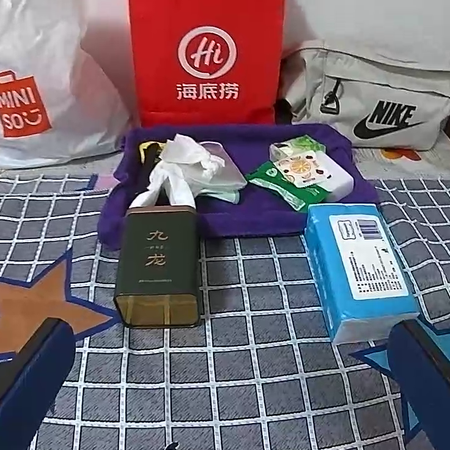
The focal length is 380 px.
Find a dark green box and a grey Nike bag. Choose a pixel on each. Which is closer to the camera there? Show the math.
Dark green box: pixel (157, 282), depth ~ 33.4 cm
Grey Nike bag: pixel (381, 98), depth ~ 57.3 cm
Comparison: 33.4 < 57.3
Answer: dark green box
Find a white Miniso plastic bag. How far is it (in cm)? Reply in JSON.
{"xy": [41, 100], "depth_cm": 44.3}
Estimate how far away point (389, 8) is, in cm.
60.0
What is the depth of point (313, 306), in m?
0.396
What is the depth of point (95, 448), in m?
0.266
